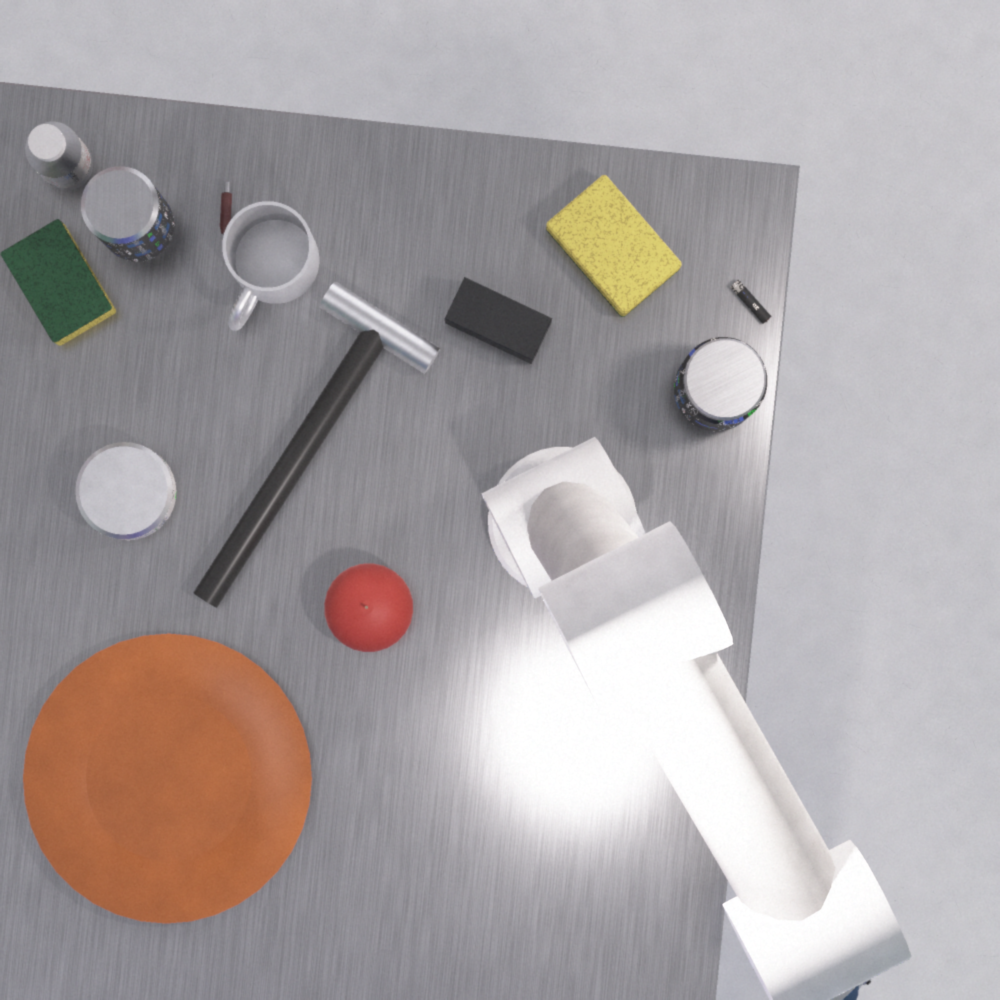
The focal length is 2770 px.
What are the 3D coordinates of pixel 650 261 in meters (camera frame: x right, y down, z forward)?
(0.132, -0.209, 2.433)

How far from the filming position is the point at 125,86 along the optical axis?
3.264 metres

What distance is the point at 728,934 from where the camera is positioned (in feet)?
10.559

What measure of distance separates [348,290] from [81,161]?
10.11 inches

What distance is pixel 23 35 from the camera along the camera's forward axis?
3.267 metres

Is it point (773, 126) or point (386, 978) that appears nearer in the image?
point (386, 978)

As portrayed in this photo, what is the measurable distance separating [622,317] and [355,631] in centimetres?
36.9

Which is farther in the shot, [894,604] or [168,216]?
[894,604]

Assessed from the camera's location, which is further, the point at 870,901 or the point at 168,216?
the point at 168,216

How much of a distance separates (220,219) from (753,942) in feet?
2.730

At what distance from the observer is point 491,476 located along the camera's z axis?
8.049 ft

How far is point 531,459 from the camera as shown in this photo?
2.419 metres

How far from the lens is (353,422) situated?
8.056ft

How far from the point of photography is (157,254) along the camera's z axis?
8.049ft

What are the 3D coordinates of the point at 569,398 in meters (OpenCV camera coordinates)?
(0.062, -0.090, 2.457)

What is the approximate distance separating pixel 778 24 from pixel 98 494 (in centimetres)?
122.2

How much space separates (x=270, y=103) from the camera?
3.264 m
